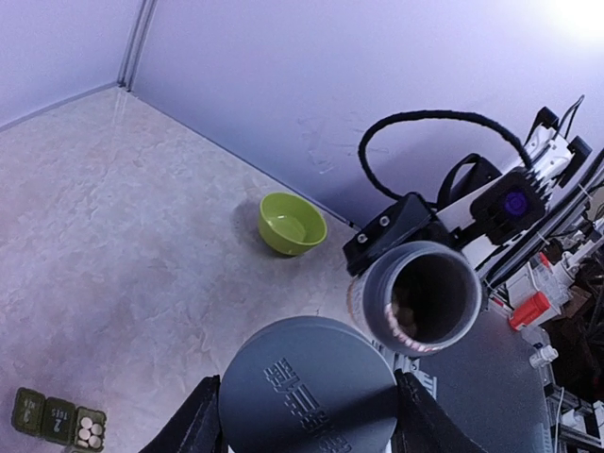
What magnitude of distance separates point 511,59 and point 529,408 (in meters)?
0.693

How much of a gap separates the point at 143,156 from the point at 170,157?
4.9 centimetres

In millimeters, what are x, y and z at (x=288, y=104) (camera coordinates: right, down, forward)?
(-30, -251, 651)

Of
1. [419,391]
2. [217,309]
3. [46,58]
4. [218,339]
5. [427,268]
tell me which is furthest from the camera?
[46,58]

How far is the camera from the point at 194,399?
0.253 feet

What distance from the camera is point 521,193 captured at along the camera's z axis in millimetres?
172

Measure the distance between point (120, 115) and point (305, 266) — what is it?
1.525 ft

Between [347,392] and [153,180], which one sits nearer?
[347,392]

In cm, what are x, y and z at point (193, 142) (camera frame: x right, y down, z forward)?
(-21.5, -16.7, 61.9)

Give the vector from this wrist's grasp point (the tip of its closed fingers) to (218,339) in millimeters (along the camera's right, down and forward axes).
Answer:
(-100, 80, 272)

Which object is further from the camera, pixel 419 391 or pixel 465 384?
pixel 465 384

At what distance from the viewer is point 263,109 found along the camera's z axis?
0.671 m

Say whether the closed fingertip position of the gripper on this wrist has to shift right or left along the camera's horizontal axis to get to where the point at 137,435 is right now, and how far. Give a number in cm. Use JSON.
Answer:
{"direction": "left", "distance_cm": 15.8}

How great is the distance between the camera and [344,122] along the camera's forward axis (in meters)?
0.641

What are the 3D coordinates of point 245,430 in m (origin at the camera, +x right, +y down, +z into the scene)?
(-0.015, 0.054, 0.076)

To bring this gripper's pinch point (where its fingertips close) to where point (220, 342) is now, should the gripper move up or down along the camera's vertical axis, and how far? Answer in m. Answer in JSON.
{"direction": "down", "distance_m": 0.083}

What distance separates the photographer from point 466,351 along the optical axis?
551mm

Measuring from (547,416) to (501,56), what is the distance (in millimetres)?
755

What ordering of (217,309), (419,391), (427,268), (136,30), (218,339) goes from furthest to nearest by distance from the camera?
1. (136,30)
2. (217,309)
3. (218,339)
4. (427,268)
5. (419,391)

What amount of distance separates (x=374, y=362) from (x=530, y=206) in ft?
0.509

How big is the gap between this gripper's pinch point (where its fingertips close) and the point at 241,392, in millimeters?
24

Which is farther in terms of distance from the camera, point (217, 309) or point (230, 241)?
point (230, 241)

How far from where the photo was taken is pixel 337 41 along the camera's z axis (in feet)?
1.833

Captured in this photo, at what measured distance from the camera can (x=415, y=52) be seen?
0.529m

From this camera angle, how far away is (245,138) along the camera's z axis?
717 millimetres

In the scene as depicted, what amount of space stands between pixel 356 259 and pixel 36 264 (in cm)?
35.8

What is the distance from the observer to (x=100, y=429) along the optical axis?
227 millimetres
